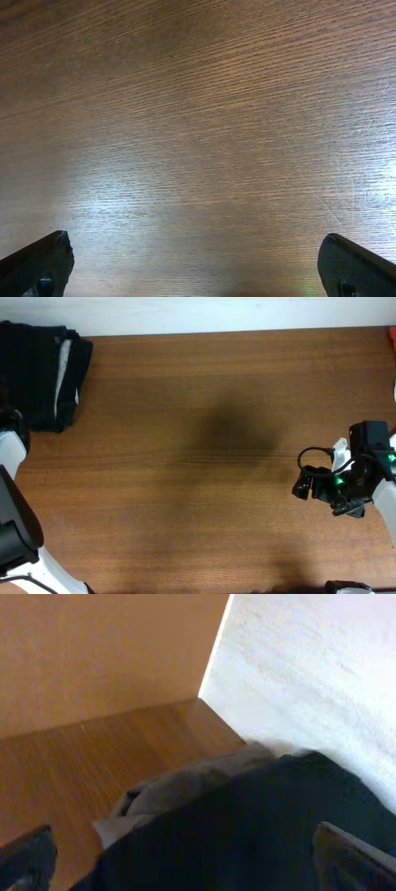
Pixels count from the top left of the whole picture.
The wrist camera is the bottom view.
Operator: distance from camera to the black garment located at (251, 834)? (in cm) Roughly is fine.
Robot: The black garment located at (251, 834) sits about 22 centimeters away.
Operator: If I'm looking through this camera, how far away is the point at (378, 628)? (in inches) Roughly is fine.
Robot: The depth is 10 inches.
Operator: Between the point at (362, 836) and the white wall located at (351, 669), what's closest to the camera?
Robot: Looks like the point at (362, 836).
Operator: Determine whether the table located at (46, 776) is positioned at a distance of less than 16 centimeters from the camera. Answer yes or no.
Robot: No
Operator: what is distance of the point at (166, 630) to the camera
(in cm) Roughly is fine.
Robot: The point at (166, 630) sits about 35 centimeters away.
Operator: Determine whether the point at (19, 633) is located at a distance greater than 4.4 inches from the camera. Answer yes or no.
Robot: Yes
